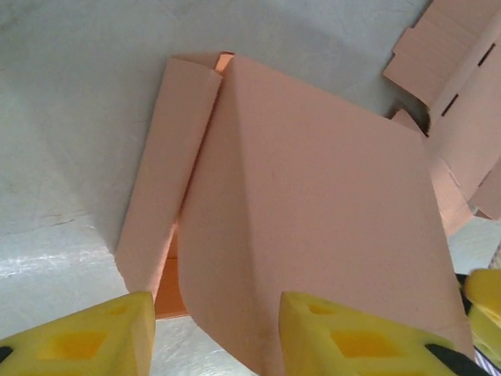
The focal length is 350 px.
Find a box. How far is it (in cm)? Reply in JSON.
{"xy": [286, 188], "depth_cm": 11.6}
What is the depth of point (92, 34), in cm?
13.2
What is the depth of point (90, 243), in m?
0.163
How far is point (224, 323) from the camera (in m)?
0.105
